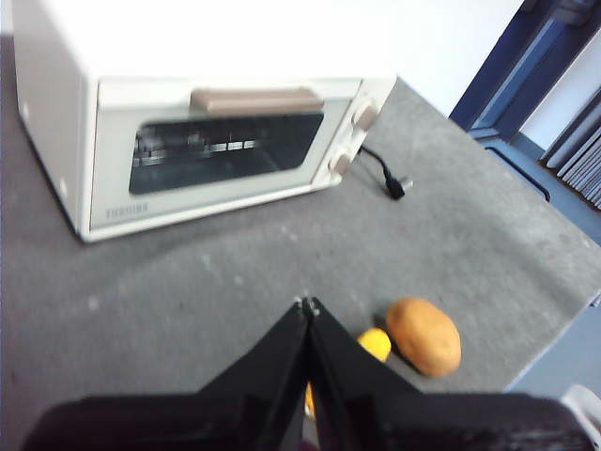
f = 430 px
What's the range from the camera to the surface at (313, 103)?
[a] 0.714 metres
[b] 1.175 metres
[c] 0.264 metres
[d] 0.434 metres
[d] 0.434 metres
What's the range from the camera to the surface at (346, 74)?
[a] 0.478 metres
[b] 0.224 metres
[a] 0.478 metres
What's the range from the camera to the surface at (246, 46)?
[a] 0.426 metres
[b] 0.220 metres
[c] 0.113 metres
[a] 0.426 metres
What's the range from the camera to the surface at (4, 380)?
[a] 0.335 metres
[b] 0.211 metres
[a] 0.335 metres
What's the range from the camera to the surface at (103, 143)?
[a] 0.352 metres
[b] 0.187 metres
[a] 0.352 metres
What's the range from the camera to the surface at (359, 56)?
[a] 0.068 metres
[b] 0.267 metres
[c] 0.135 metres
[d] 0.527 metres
[d] 0.527 metres
